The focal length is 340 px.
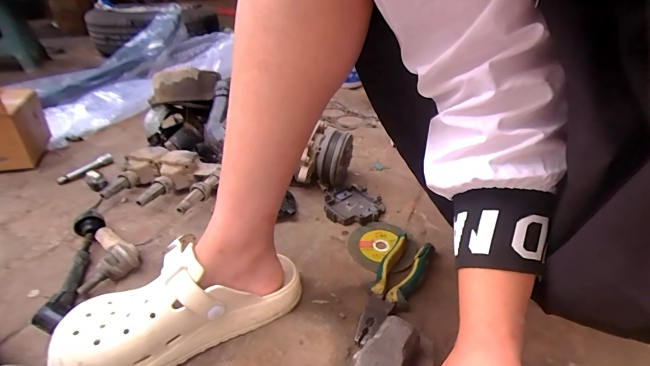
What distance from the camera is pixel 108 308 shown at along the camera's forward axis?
341mm

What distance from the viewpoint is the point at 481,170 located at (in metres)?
0.249

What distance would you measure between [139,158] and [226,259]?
374mm

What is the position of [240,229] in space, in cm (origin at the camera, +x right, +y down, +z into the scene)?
(-8.8, 4.8, 35.2)

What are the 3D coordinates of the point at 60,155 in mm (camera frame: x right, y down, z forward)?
(-584, -61, 749)

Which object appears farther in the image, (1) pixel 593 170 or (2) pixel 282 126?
(2) pixel 282 126

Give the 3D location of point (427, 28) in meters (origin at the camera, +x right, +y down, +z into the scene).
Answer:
(0.075, -0.111, 0.245)

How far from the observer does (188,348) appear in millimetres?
353

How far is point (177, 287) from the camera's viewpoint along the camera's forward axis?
33.6 cm

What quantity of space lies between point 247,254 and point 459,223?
0.219m

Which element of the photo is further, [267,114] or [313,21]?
[267,114]

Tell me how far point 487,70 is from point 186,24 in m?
1.509

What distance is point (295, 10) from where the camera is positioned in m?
0.262

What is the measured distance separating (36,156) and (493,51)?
0.883 m

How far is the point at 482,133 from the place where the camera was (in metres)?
0.251

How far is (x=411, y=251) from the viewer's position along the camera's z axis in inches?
20.12

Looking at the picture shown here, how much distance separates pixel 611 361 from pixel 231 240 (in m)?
0.435

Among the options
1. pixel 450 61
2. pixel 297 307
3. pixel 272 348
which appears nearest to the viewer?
pixel 450 61

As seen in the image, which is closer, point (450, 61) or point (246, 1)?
point (450, 61)

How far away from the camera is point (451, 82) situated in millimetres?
262

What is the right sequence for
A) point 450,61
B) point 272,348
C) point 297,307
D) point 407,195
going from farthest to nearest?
point 407,195 → point 297,307 → point 272,348 → point 450,61

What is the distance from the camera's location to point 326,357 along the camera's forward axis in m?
0.365

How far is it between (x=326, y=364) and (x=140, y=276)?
27.7 centimetres
